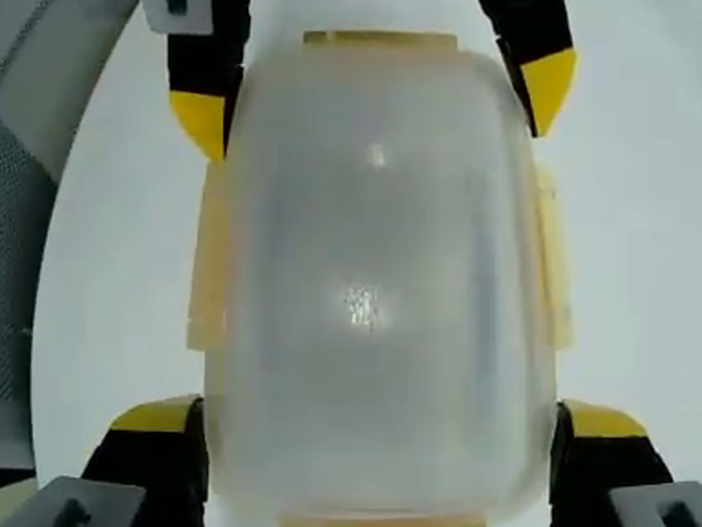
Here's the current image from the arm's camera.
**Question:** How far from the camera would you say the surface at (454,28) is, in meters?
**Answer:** I'd estimate 0.223 m.

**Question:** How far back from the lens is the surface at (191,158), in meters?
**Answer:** The depth is 0.205 m.

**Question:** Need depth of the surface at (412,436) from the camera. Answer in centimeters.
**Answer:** Its depth is about 13.6 cm.

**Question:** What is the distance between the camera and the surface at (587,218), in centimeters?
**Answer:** Roughly 18.9 cm.

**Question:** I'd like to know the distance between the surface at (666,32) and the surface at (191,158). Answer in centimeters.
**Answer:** Somewhere around 43.3 cm.

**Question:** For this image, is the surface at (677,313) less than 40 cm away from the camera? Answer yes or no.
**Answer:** yes

